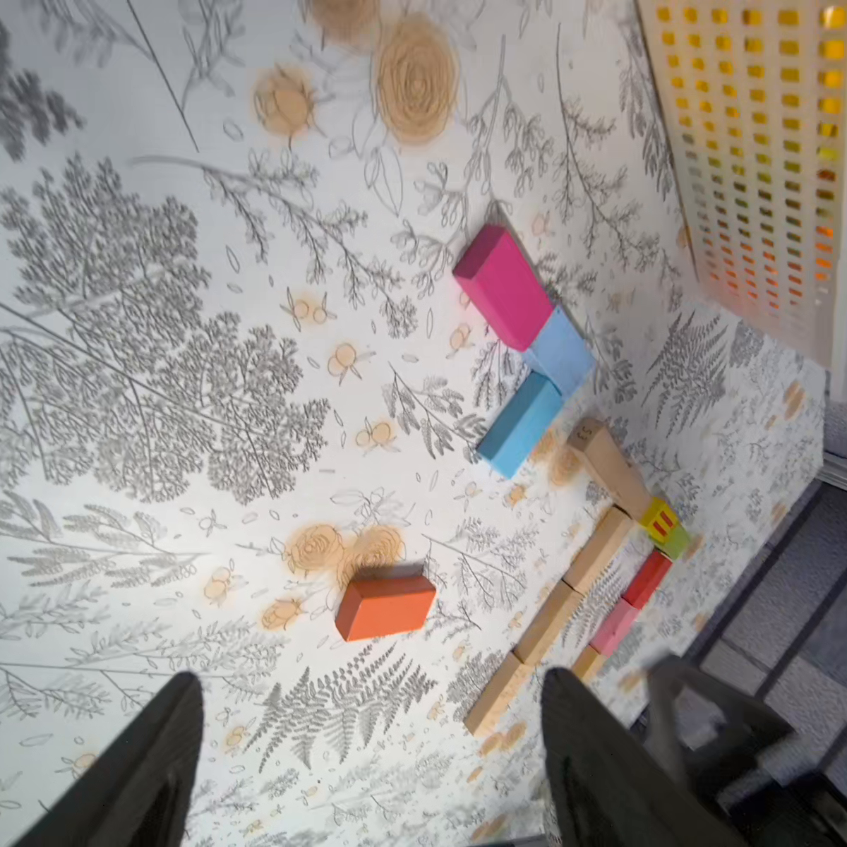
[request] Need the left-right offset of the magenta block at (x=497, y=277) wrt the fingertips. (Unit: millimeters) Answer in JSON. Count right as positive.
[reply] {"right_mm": 63}
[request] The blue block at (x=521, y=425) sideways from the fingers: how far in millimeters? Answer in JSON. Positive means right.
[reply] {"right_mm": 93}
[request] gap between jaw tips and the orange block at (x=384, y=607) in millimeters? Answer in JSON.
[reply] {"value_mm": 190}
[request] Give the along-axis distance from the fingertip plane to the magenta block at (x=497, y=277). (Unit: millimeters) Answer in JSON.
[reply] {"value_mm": 168}
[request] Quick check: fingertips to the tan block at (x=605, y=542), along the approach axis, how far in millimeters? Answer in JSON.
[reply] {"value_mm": 259}
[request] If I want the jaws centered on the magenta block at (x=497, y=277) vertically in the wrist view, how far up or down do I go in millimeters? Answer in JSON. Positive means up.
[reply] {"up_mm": 43}
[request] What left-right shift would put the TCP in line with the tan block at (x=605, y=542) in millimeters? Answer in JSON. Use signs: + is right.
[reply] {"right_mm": 208}
